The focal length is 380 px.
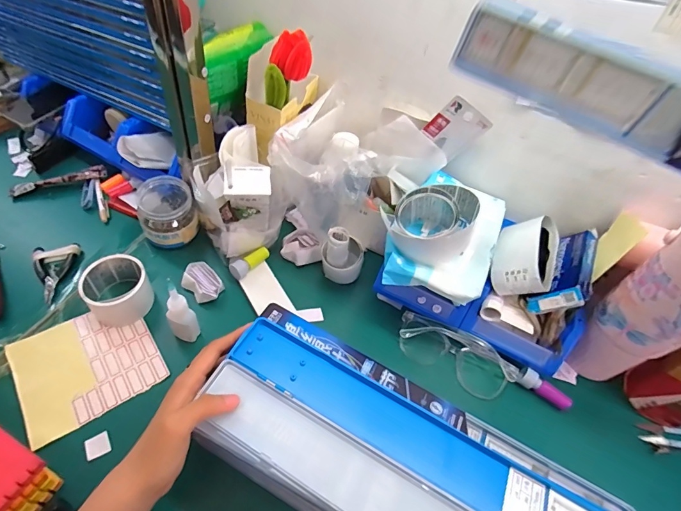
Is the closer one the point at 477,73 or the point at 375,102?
the point at 477,73

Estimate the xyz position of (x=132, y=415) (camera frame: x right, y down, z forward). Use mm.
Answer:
(-232, 177, 404)

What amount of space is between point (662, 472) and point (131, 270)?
2.213 feet

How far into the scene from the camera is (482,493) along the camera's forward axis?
0.33 metres

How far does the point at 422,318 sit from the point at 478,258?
0.358ft

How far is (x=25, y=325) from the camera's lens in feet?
1.46

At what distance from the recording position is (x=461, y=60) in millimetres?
358

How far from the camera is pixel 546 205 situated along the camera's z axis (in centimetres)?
53.4

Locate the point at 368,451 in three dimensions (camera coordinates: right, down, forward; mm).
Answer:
(23, 168, 331)

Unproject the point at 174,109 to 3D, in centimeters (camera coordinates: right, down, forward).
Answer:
(-20.7, -18.1, 45.7)

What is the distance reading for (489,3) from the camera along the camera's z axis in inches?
12.41

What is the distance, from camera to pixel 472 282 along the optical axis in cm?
44.6

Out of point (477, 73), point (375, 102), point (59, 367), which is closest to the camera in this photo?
point (477, 73)

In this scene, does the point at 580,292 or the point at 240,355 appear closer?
the point at 240,355

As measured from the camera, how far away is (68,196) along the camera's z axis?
58.7cm

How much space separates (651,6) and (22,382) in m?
0.74

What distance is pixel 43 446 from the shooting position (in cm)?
37.0

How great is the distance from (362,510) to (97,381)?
1.058 feet

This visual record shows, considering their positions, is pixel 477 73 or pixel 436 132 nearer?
pixel 477 73

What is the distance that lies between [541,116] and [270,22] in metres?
0.37

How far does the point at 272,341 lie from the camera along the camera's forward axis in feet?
1.23

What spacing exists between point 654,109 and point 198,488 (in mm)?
521

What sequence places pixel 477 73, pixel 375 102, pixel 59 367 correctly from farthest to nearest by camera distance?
pixel 375 102 → pixel 59 367 → pixel 477 73
